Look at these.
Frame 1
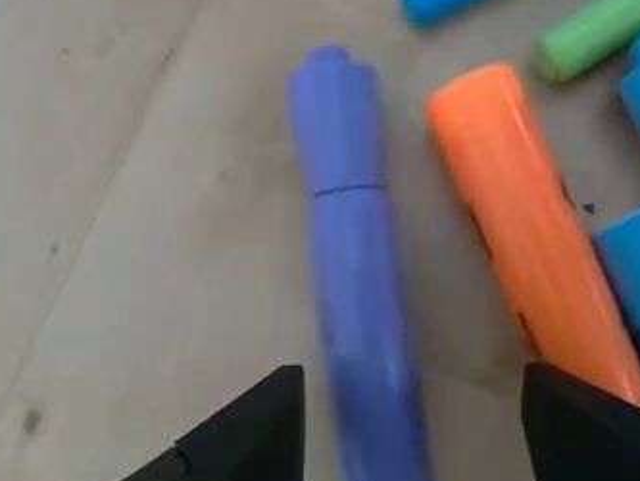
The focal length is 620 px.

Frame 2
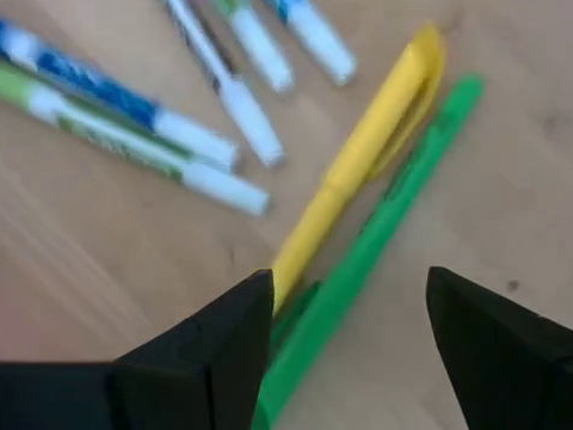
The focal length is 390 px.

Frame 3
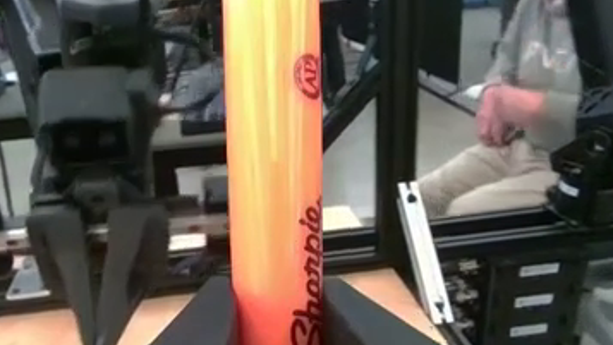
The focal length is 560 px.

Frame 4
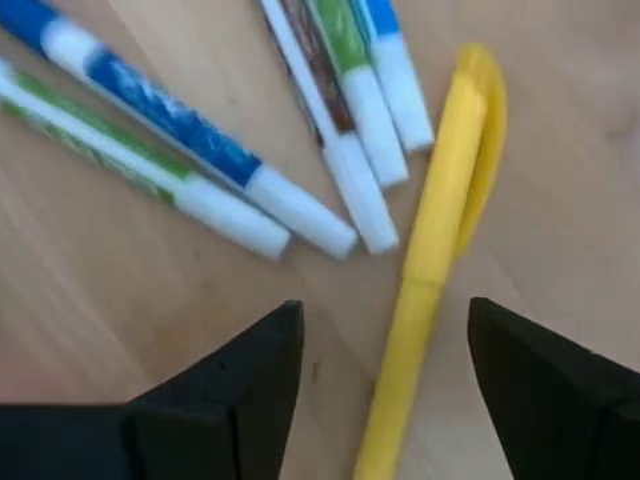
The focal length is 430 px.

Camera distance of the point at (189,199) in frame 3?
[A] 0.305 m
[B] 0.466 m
A
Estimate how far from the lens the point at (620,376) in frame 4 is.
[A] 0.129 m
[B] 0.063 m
B
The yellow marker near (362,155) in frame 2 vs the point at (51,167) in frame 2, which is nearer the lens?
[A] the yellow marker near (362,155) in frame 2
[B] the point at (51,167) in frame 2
A
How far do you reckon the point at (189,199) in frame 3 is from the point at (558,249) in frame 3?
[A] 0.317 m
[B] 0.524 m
B
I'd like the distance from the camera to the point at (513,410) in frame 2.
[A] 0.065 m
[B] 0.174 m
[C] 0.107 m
A
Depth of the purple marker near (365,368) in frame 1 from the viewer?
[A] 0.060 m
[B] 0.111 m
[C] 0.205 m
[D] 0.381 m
B
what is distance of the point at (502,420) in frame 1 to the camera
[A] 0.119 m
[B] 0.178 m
A
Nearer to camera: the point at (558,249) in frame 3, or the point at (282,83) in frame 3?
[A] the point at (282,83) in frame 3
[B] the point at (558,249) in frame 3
A
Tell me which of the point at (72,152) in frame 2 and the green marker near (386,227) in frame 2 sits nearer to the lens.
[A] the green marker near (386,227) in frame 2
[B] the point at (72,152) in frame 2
A
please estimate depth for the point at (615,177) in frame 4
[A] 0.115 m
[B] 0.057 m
A
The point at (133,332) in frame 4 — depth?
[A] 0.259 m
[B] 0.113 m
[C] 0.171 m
B
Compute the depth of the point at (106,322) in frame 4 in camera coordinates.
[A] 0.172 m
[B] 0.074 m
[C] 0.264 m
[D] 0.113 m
D
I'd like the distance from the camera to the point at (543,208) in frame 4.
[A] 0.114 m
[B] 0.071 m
A
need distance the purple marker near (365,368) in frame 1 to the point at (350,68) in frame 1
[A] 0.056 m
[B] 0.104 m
A
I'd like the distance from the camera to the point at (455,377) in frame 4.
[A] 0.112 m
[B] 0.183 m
A
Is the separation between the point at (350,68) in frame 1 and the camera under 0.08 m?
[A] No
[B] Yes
A
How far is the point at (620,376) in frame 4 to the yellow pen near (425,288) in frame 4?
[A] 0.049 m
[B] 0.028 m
A
